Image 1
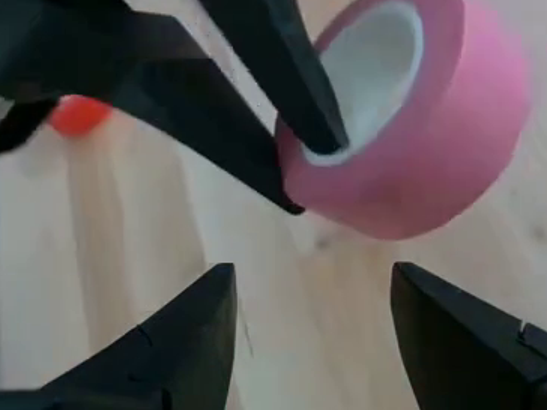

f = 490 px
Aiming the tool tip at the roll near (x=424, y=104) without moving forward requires 19 millimeters to the right and 40 millimeters up.
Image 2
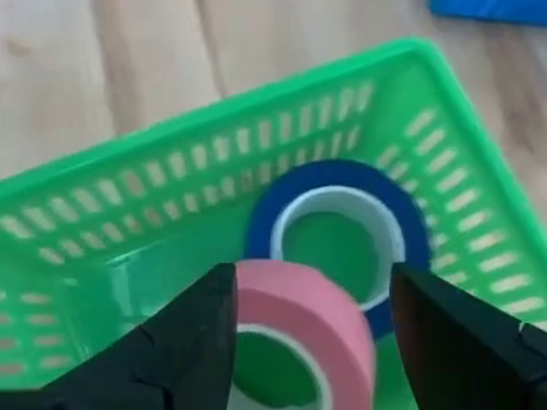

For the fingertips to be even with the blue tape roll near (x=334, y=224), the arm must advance 72 millimeters.
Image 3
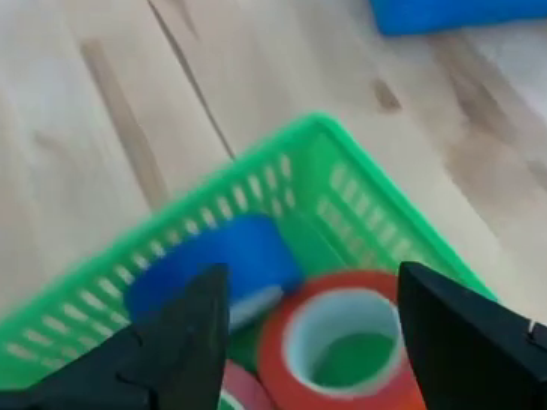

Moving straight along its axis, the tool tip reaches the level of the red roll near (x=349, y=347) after 66 millimeters.
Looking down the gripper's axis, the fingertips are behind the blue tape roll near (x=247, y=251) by 47 millimeters.
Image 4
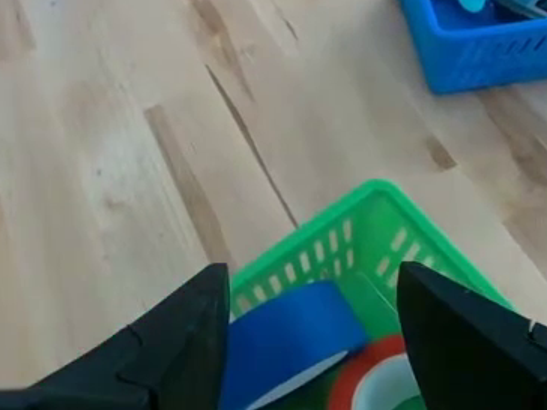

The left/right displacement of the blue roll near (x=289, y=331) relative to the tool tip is 7 millimeters to the left.
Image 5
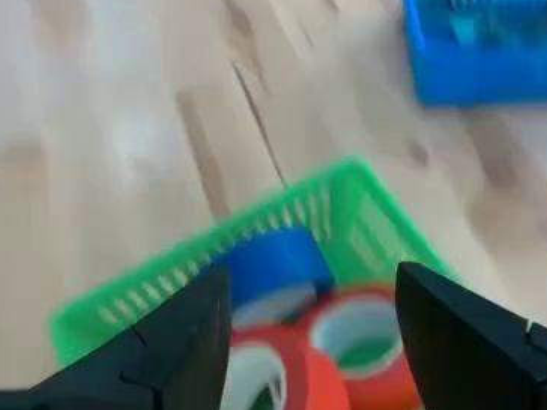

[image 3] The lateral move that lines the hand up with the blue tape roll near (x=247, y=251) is 21 millimeters to the left.
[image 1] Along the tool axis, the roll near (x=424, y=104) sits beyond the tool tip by 5 millimeters.
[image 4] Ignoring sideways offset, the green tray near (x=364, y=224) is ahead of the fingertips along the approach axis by 80 millimeters.
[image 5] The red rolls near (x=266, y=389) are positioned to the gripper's left.
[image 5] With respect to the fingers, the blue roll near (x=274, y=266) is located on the left.
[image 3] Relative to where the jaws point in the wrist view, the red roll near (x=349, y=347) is 65 millimeters down.
